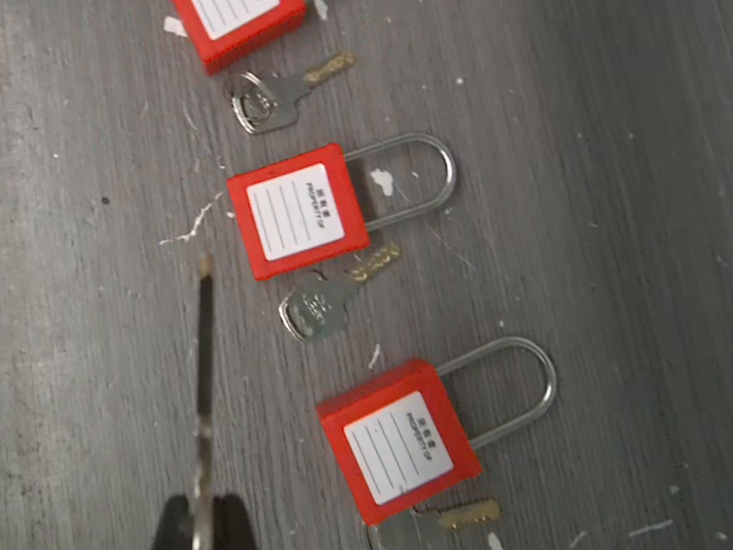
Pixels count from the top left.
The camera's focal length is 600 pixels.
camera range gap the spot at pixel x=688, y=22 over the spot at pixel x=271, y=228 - 0.05m
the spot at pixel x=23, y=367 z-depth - 0.22m
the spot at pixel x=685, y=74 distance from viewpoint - 0.27m
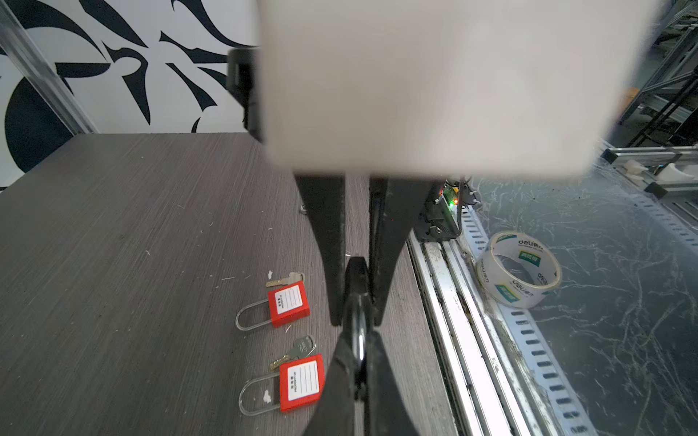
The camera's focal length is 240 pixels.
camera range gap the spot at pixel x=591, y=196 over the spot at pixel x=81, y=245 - 0.11m
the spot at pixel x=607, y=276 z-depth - 0.36m
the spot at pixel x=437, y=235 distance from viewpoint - 0.40m
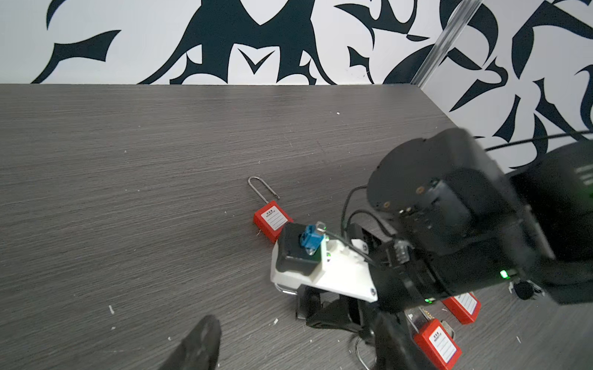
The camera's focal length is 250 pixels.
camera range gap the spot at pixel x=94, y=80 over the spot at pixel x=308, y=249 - 0.24m
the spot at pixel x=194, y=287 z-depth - 0.30m
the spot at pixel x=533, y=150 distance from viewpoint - 0.66m
